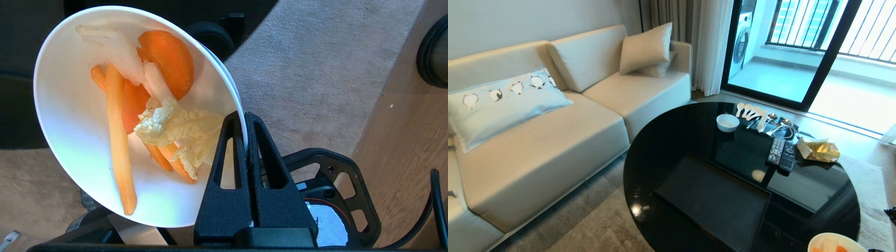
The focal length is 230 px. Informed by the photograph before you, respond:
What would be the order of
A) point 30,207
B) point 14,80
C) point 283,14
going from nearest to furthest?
1. point 14,80
2. point 283,14
3. point 30,207

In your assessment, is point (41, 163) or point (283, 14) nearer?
point (283, 14)

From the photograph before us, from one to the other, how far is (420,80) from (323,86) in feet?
0.958

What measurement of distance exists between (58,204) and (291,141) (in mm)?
974

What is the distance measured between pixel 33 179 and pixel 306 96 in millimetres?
1071

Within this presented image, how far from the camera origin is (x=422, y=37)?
63.0cm

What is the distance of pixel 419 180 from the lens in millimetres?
827

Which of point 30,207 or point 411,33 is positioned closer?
point 411,33

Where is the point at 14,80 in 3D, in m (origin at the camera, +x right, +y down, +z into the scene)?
(-0.253, -0.056, 0.266)

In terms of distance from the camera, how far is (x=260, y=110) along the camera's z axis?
2.420ft

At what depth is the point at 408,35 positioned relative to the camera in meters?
0.628

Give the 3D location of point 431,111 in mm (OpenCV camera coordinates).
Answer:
(666, -49, 719)

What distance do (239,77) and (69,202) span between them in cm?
86.5

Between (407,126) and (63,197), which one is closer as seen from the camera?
(407,126)

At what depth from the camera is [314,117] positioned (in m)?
0.741

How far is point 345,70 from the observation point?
675 millimetres

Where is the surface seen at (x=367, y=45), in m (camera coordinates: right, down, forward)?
(0.412, -0.235, 0.643)

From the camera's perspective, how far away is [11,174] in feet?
2.858

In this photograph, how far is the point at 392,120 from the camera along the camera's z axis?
735mm

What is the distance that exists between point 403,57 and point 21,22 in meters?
0.854

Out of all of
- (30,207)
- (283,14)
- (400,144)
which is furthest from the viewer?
(30,207)

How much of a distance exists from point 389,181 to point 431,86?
14.30 inches

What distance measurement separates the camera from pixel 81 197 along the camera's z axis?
903 mm
